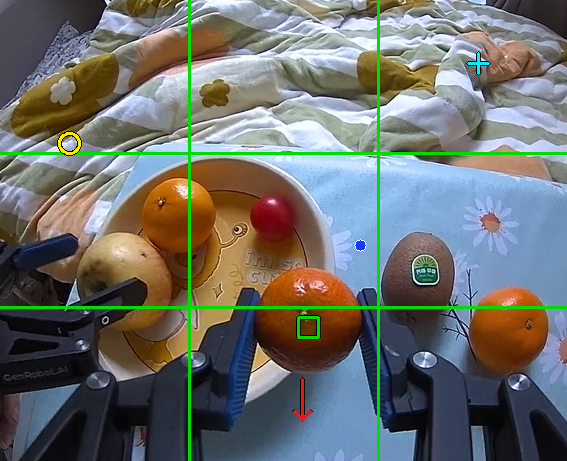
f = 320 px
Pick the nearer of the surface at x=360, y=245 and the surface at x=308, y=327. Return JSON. {"value": "surface at x=308, y=327"}
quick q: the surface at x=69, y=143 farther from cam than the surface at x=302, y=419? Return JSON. {"value": true}
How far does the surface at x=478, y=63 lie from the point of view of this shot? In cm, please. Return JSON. {"value_cm": 53.3}
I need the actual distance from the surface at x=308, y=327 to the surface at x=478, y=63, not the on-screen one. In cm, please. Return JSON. {"value_cm": 71.3}
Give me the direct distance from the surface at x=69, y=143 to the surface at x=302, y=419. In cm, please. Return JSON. {"value_cm": 74.2}
